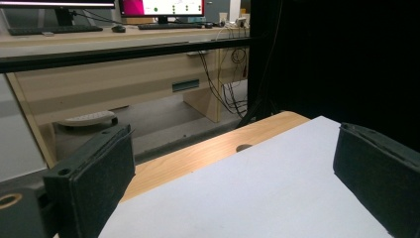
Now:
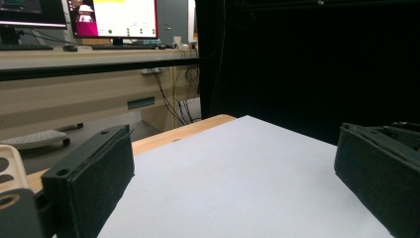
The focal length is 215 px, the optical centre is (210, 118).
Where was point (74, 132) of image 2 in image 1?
[122, 111]
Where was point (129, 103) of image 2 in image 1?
[173, 86]
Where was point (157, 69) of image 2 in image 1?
[203, 51]
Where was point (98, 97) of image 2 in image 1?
[144, 80]
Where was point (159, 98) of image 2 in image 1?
[204, 81]
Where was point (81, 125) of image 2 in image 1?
[127, 106]
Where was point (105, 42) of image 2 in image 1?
[150, 20]
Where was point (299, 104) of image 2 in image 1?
[369, 95]
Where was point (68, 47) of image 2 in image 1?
[117, 27]
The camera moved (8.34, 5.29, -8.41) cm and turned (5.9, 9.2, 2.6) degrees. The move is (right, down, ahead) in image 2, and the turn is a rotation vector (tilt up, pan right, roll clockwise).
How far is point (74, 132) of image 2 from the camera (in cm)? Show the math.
Same point in image 1: (122, 111)
Lens distortion: small
Corrected for the turn = (122, 111) rotated by (-5.9, -9.2, -2.6) degrees = (78, 139)
Shift in y = 139 − 132 = 7 px, too small to triangulate
Depth ≈ 187.3 cm
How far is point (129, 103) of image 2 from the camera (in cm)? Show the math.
Same point in image 1: (173, 86)
Lens distortion: small
Corrected for the turn = (173, 86) rotated by (-5.9, -9.2, -2.6) degrees = (136, 110)
Shift in x = 136 − 129 = 7 px, too small to triangulate
Depth ≈ 150.4 cm
